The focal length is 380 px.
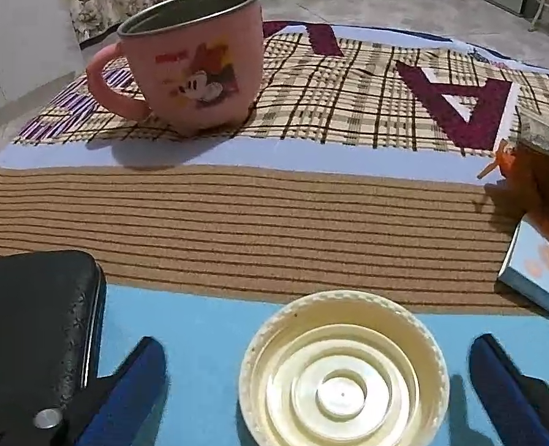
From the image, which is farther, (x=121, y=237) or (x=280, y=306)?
(x=121, y=237)

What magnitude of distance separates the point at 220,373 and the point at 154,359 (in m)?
0.025

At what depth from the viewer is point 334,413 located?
0.102m

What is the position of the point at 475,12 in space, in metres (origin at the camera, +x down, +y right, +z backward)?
(-1.335, 1.209, -1.848)

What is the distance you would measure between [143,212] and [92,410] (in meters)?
0.116

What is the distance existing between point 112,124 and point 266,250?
0.500 ft

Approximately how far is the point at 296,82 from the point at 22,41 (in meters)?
1.500

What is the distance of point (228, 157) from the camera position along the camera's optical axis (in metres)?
0.196

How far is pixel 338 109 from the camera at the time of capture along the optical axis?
0.725ft

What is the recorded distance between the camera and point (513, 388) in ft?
0.236

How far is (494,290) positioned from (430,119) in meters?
0.121

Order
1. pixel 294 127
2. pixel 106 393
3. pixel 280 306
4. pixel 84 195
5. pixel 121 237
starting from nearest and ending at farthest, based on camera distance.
1. pixel 106 393
2. pixel 280 306
3. pixel 121 237
4. pixel 84 195
5. pixel 294 127

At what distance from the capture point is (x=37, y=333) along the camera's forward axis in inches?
4.62

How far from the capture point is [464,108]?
221 millimetres

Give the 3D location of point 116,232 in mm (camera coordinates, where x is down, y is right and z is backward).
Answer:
(4, -75, -168)

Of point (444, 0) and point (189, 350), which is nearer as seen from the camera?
point (189, 350)

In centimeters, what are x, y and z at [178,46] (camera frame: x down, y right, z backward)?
(-8.4, -4.7, -16.4)

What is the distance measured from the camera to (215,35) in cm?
16.5

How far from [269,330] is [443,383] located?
0.055 metres

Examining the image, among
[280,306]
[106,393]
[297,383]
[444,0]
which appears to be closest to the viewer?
[106,393]

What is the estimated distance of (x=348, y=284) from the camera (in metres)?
0.141

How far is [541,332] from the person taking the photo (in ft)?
0.384
